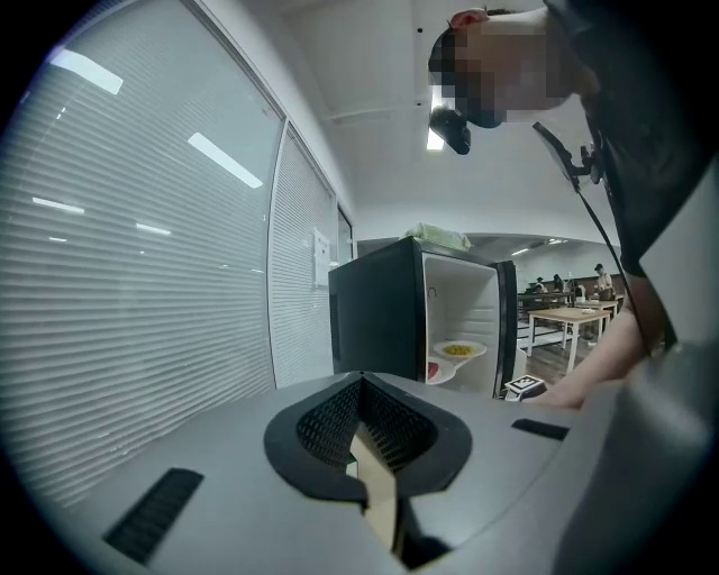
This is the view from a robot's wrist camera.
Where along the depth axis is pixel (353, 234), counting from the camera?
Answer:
Pixel (353, 234) sits 110.0in from the camera.
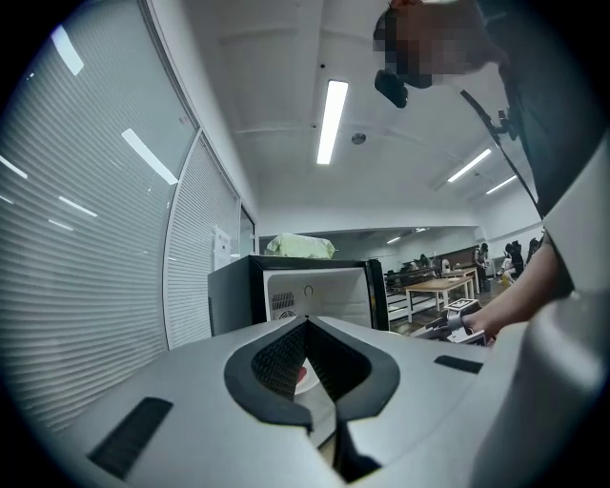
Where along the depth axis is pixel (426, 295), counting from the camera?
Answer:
Pixel (426, 295) sits 122.1in from the camera.
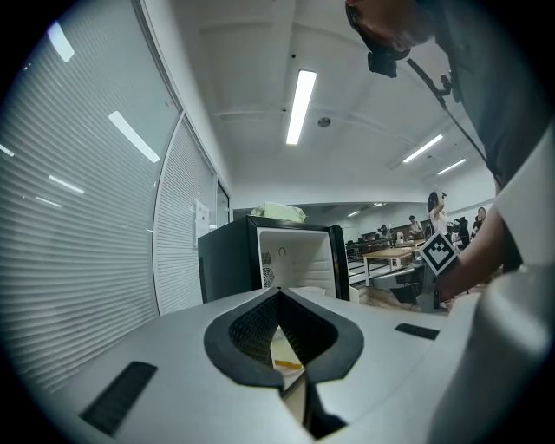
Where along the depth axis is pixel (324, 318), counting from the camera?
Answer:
Pixel (324, 318) sits 2.4in from the camera.
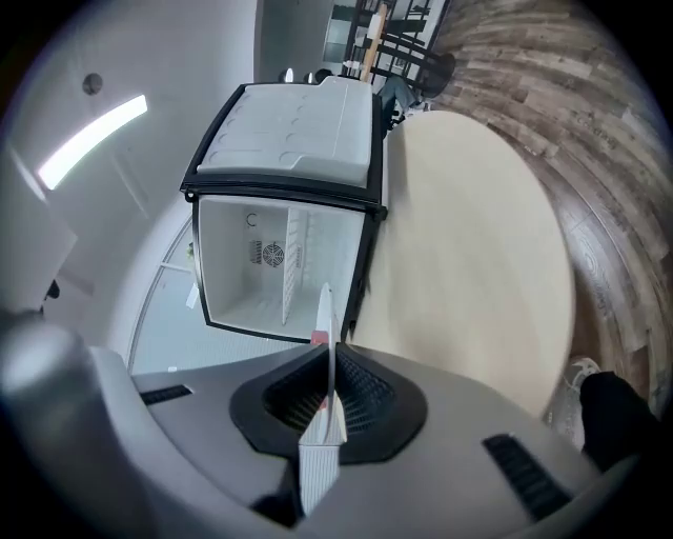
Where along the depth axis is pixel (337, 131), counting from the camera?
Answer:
Pixel (337, 131) sits 10.9in from the camera.
